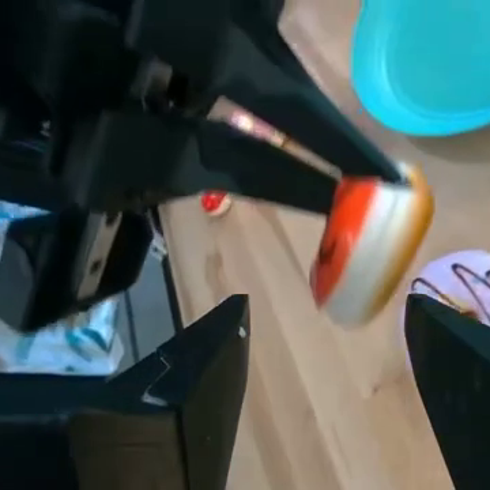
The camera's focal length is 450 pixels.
Q: Find the true width of the donut at [370, 252].
A) 2.3 centimeters B) 3.4 centimeters
A: A
Q: What does the donut at [370, 252] measure lengthwise?
A) 3.8 centimeters B) 6.0 centimeters
A: A
